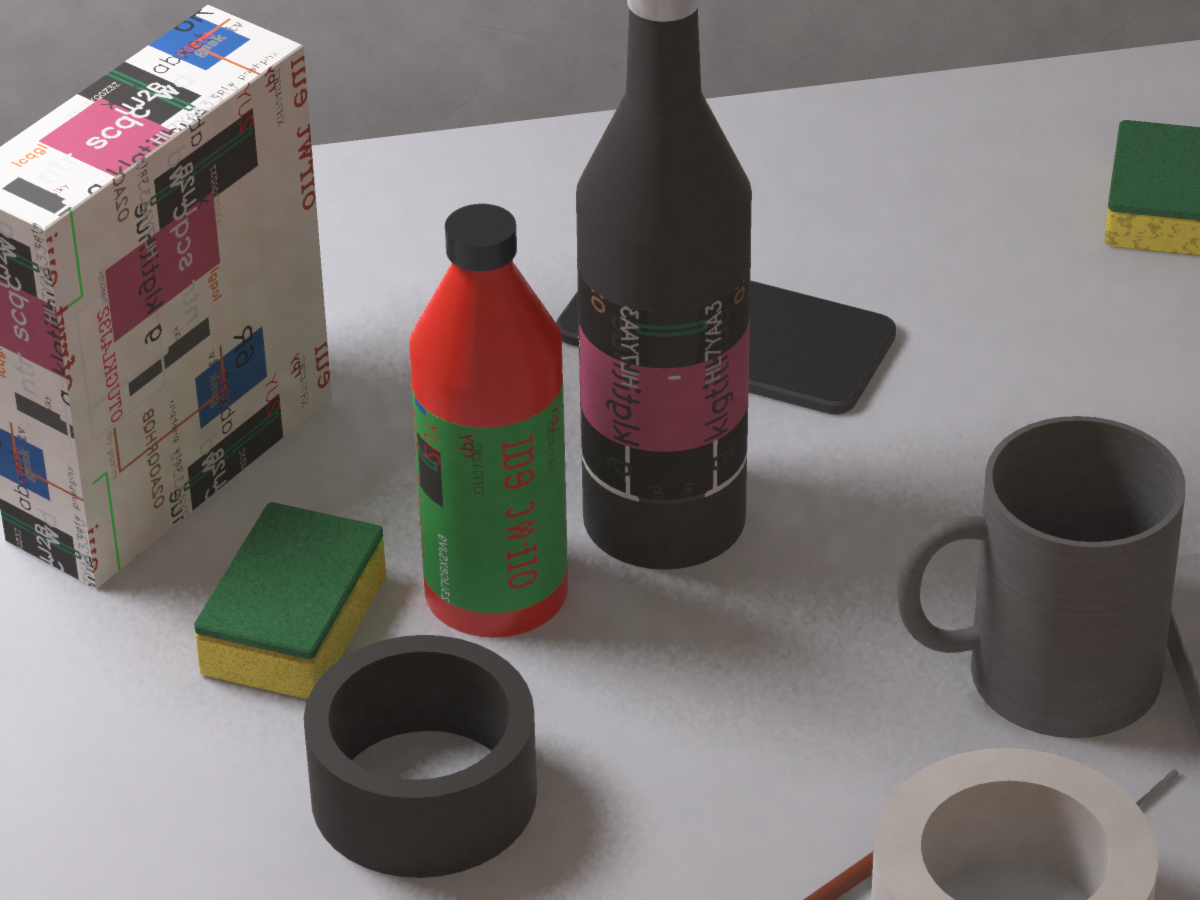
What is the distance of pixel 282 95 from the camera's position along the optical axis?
1.599 m

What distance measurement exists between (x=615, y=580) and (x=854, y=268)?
0.261 m

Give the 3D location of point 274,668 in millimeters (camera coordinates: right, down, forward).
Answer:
(-143, 96, 1565)

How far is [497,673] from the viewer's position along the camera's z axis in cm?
151.5

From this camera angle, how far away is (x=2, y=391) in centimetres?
158.5

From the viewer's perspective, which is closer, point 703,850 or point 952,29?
point 703,850

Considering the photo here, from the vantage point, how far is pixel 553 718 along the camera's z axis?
1.562 m

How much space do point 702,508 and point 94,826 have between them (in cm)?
30.9

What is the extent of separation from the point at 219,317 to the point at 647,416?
20.5 centimetres

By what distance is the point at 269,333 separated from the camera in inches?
65.51

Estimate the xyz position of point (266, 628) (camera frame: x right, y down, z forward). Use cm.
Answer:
(-14.6, 7.8, 156.2)

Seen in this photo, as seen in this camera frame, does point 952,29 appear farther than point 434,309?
Yes

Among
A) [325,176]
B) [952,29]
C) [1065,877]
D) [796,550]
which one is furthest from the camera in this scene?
[952,29]

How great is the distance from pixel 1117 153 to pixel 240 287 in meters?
0.478

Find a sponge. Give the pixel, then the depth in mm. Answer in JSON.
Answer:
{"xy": [290, 599], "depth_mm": 1576}

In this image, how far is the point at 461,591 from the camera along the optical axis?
158.8cm

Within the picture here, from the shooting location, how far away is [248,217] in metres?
1.614

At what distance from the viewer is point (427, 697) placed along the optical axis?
5.066ft
